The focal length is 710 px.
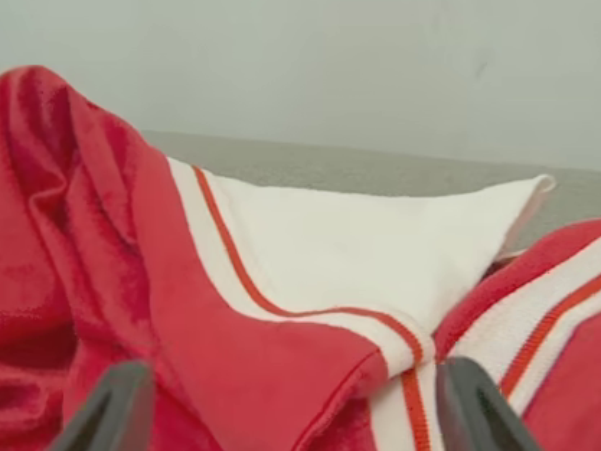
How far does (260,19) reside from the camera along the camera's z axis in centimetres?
56.9

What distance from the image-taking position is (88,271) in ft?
0.70

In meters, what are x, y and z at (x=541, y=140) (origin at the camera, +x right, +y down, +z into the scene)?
(0.179, -0.062, 0.530)

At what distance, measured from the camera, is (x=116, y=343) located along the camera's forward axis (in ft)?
0.67

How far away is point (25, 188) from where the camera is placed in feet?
0.76

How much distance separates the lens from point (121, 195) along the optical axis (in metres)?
0.23

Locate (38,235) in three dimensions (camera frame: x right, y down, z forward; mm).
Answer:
(-80, 3, 217)

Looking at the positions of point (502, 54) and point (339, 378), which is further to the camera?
point (502, 54)

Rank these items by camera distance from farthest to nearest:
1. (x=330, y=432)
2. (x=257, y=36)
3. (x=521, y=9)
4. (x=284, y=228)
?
1. (x=257, y=36)
2. (x=521, y=9)
3. (x=284, y=228)
4. (x=330, y=432)

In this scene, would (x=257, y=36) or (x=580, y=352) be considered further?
(x=257, y=36)

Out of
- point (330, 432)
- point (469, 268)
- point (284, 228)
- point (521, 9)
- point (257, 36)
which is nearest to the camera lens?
point (330, 432)

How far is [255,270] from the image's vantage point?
0.21 metres

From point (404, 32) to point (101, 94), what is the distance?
0.29 meters

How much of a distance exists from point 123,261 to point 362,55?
375 mm

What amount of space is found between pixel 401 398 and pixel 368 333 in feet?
0.05

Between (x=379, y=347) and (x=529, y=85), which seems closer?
(x=379, y=347)

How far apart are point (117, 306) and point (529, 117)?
401 mm

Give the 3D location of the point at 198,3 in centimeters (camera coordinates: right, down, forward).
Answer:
(-8.0, -17.4, 58.3)

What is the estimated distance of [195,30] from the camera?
1.950 feet

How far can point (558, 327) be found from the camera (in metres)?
0.16

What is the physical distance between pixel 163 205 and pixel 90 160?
29 millimetres

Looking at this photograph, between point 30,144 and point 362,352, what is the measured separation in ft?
0.47

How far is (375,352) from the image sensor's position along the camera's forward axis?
0.15m
